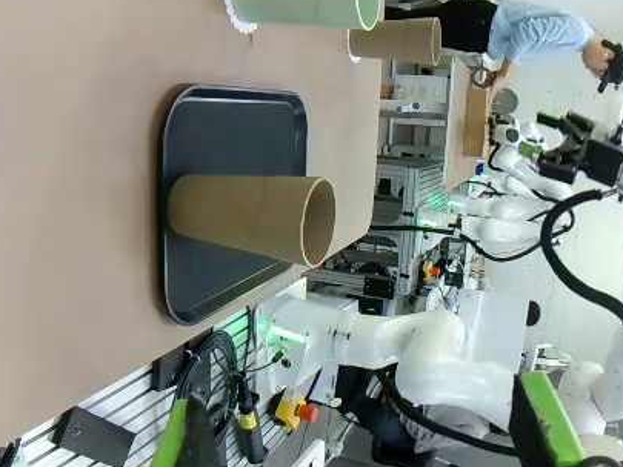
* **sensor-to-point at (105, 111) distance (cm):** 46
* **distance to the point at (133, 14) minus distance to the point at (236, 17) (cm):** -16
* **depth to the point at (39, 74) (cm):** 38
